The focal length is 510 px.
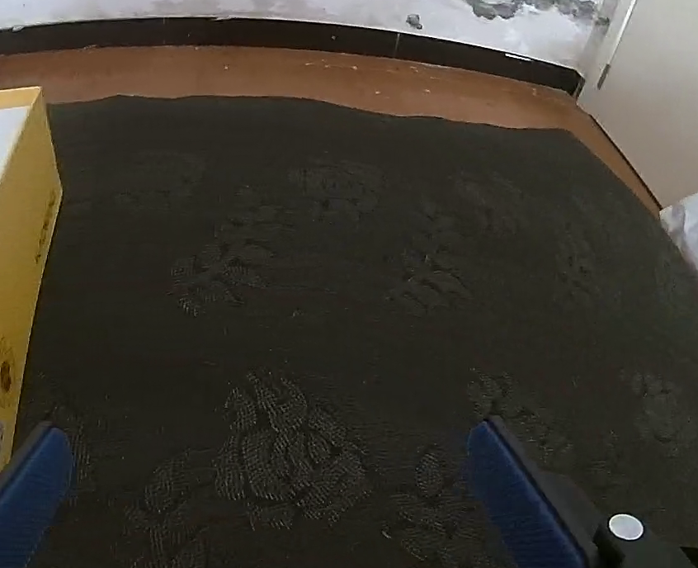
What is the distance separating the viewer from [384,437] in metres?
0.316

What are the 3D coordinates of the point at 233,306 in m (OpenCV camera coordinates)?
(-0.081, 0.016, 0.354)

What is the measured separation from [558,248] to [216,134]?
1.186ft

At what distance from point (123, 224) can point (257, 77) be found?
121.1 centimetres

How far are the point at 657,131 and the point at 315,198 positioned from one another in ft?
5.270

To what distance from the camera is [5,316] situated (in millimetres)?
246

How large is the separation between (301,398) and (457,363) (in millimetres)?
120

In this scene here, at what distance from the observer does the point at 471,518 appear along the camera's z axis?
0.955 feet

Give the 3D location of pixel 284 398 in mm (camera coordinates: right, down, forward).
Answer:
(-40, 73, 318)

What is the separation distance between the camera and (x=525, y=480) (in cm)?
9.0

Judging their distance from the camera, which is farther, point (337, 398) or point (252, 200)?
point (252, 200)

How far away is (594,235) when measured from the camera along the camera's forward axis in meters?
0.512

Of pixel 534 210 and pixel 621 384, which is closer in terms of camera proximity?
pixel 621 384

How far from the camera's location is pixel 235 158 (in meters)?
0.460

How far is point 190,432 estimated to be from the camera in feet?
0.946

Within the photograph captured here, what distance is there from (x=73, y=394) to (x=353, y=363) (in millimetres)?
188

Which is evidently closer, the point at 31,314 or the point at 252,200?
the point at 31,314

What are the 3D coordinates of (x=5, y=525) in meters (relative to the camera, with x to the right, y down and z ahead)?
(-0.060, 0.045, 0.069)

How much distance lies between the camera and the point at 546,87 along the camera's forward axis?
1876mm

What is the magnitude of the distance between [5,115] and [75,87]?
1.174 meters

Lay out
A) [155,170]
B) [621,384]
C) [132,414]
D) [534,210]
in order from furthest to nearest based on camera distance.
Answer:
[534,210], [155,170], [621,384], [132,414]

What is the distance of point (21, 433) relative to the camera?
0.254 metres

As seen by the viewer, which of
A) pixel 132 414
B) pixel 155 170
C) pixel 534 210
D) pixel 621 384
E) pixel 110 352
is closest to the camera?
pixel 132 414
